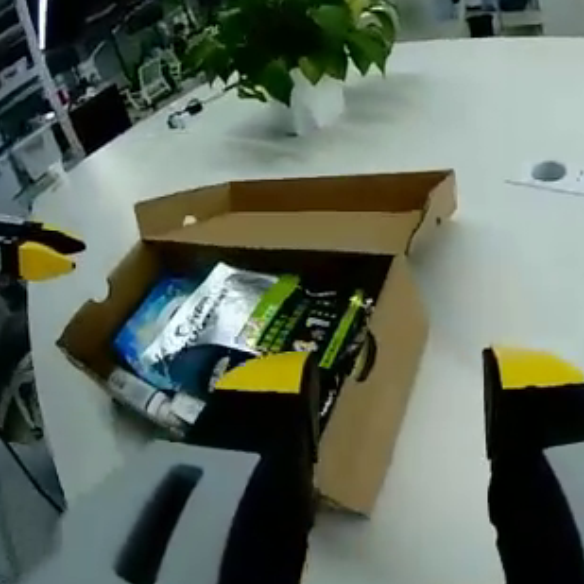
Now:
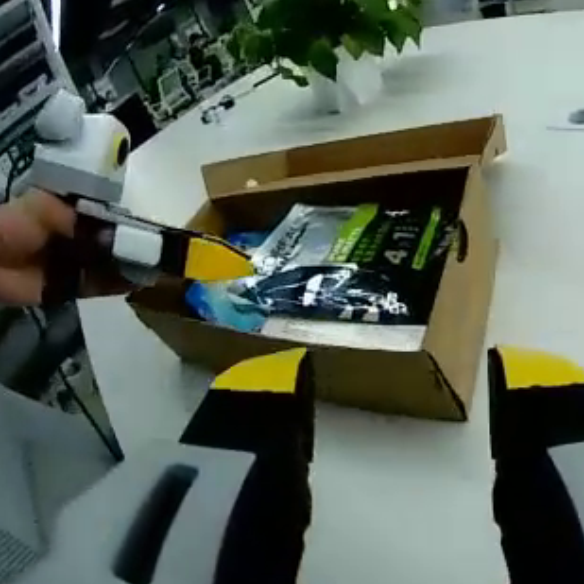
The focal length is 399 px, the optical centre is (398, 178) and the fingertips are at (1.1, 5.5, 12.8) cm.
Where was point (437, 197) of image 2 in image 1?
[359, 281]
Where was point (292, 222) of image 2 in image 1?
[212, 285]
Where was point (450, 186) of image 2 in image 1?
[373, 271]
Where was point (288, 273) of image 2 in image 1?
[198, 348]
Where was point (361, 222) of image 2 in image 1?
[278, 298]
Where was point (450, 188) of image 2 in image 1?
[372, 273]
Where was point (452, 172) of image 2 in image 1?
[375, 258]
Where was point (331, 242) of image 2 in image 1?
[245, 319]
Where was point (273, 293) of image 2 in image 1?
[181, 371]
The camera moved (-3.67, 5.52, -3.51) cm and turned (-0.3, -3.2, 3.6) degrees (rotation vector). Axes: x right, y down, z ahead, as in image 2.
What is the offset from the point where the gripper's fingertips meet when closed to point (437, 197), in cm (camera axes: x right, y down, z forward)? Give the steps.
In image 1: (359, 281)
Lens distortion: small
Corrected for the turn = (359, 281) rotated by (0.3, 3.2, -3.6) degrees = (388, 280)
Disparity in y = 280 - 197 = 83 px
Pixels from centre = 280 - 178 = 102 px
Depth = (focal length * move down - pixels from centre * move ahead) / disparity = (399 * 5.52 - 102 * (-3.51)) / 83 = (2202.48 - (-358.02)) / 83 = 2560.5 / 83 = 30.8 cm
Right of the camera = (x - centre x) * depth / focal length = (437 - 398) * 30.8 / 399 = 3.0 cm
Down from the camera = (y - centre y) * depth / focal length = (197 - 178) * 30.8 / 399 = 1.5 cm
From the fingertips = (right, down, depth) - fingertips = (3.0, 1.5, 30.8) - (1.1, 5.5, 12.8) = (1.9, -4.0, 18.0) cm
Between the fingers? no
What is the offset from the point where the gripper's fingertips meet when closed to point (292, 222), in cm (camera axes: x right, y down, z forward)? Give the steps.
In image 1: (212, 285)
Lens distortion: too large to triangulate
Depth ~ 33.1 cm
Right of the camera ~ -9.1 cm
Down from the camera ~ 3.8 cm
From the fingertips = (right, down, depth) - fingertips = (-9.1, 3.8, 33.1) - (1.1, 5.5, 12.8) = (-10.2, -1.7, 20.3) cm
Between the fingers? no
